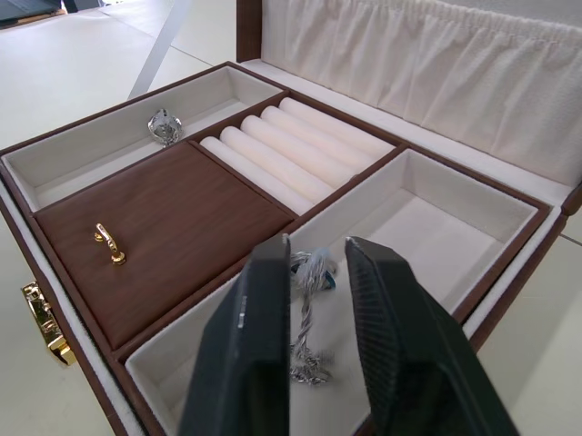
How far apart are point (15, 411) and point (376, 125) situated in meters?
0.213

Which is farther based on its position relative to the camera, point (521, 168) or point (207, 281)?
point (521, 168)

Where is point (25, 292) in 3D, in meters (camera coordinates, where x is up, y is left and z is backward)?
(-0.026, 0.094, -0.126)

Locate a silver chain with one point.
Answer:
(306, 309)

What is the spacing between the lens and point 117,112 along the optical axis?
0.206m

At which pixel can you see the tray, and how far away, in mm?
(164, 218), 135 mm

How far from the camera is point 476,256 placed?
0.536ft

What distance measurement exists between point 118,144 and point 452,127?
193 millimetres

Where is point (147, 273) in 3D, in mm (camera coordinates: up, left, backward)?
(-18, 46, -117)

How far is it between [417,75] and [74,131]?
192 mm

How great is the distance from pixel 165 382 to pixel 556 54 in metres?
0.202

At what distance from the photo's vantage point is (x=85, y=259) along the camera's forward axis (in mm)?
123

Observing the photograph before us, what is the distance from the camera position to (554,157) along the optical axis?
16.1cm

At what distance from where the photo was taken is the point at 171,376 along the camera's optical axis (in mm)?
119

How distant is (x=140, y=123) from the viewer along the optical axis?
8.52 inches

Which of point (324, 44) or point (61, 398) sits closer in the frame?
point (61, 398)

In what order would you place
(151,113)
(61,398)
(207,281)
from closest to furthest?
(207,281) < (61,398) < (151,113)

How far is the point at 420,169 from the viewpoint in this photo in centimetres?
17.3

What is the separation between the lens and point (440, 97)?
0.187 meters
